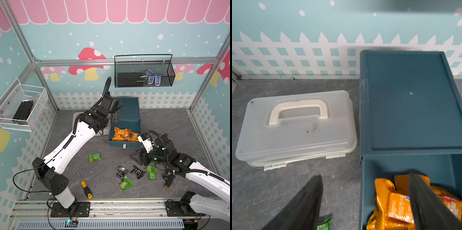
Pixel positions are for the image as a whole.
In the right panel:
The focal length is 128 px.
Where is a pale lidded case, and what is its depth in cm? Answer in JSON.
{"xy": [296, 127], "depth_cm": 29.6}
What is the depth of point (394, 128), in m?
0.210
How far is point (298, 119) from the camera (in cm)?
30.3
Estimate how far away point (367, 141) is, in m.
0.197
